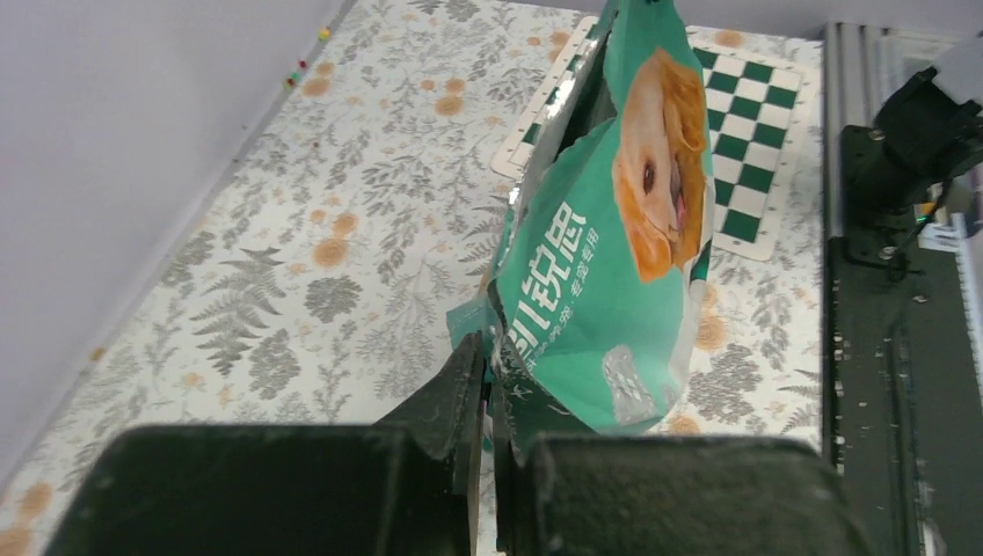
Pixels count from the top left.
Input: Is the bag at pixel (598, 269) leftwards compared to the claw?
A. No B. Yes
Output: A. No
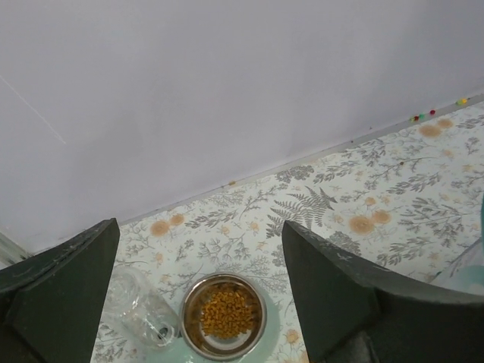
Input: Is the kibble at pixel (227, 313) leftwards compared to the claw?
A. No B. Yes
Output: A. No
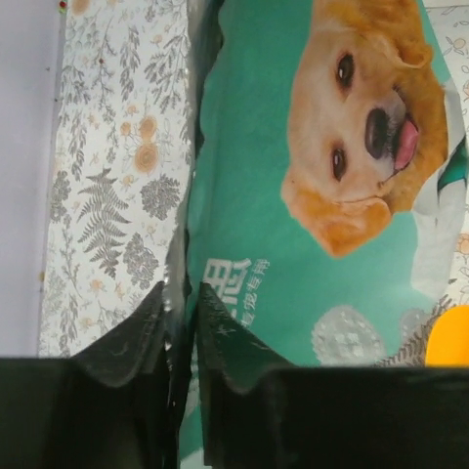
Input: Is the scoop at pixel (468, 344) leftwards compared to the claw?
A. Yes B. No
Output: B. No
